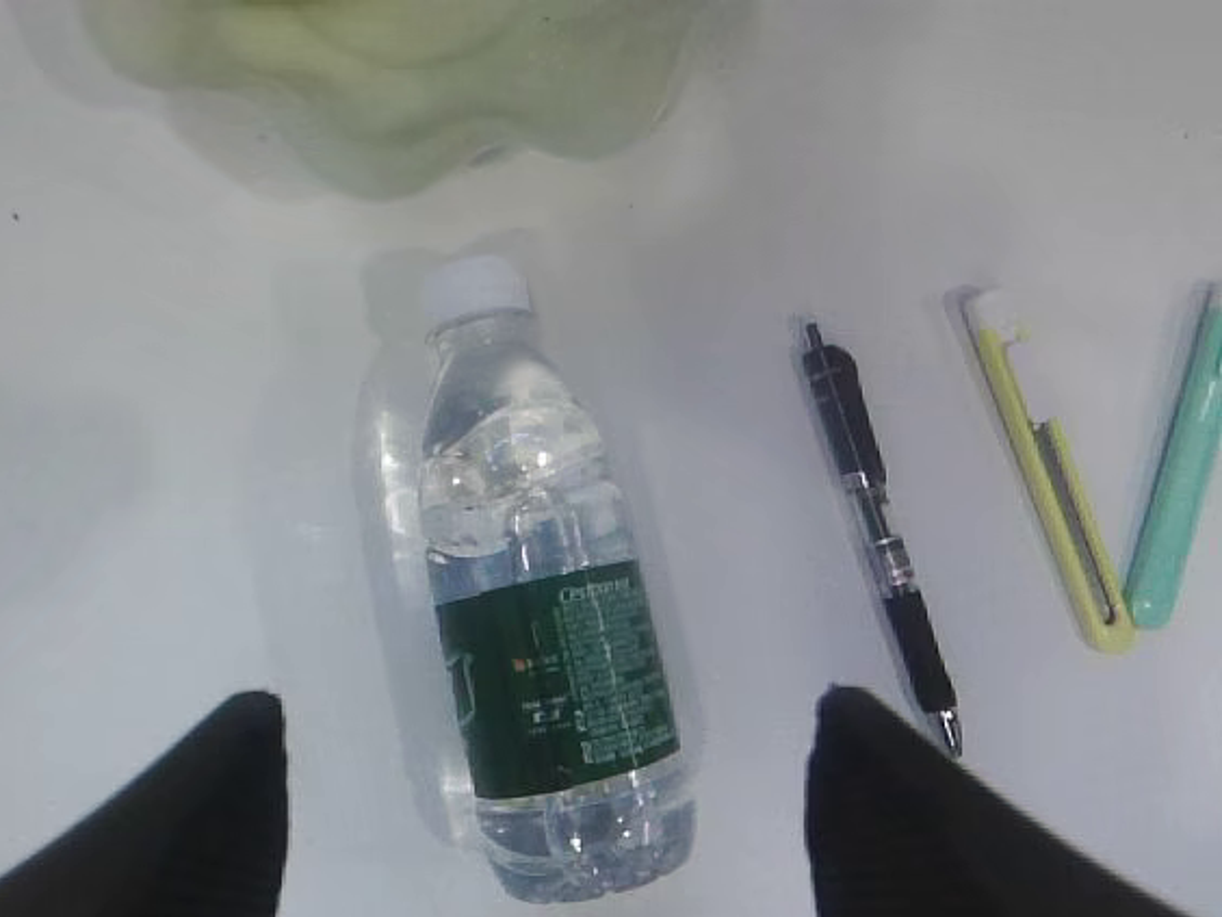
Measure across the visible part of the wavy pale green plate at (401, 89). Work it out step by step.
Real size ≈ 16.4 cm
Edges: (170, 99), (670, 99)
Apparent size = 670 − 170 = 500 px
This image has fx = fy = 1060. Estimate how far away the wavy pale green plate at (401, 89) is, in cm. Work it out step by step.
Depth = focal length × real size / apparent size = 1060 × 16.4 / 500 = 34.8 cm
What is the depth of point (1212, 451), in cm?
36.9
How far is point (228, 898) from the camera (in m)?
0.100
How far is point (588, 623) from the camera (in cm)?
27.7
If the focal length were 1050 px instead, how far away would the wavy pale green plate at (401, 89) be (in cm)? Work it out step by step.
Depth = focal length × real size / apparent size = 1050 × 16.4 / 500 = 34.4 cm
